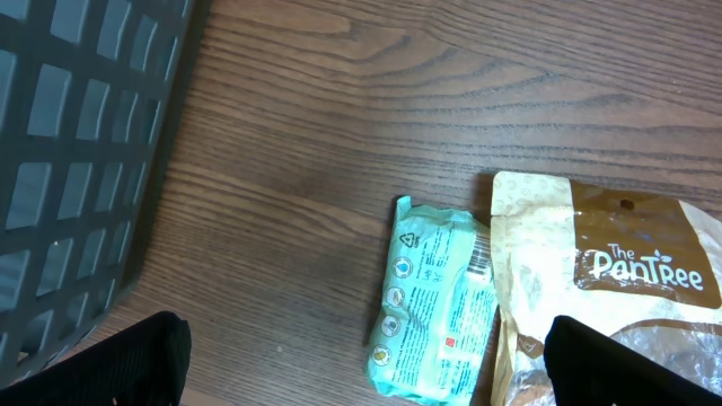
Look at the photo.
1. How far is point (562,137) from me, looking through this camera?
23.8 centimeters.
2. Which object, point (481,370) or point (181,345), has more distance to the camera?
Point (481,370).
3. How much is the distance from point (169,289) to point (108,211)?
9.6 centimeters.
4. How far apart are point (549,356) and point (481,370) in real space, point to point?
18.0 centimeters.
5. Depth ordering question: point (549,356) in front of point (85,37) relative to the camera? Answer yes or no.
Yes.
